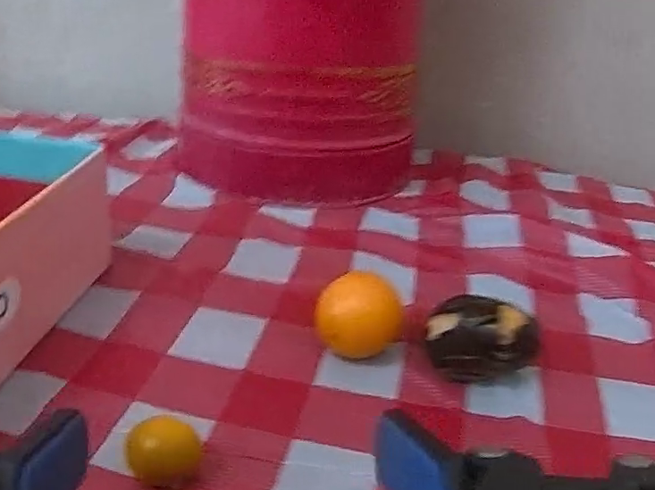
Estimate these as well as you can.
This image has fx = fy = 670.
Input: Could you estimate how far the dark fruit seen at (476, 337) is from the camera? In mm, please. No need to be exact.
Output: ~218 mm
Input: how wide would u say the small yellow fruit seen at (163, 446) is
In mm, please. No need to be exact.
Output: ~22 mm
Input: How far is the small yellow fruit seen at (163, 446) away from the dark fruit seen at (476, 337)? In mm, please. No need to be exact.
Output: ~112 mm
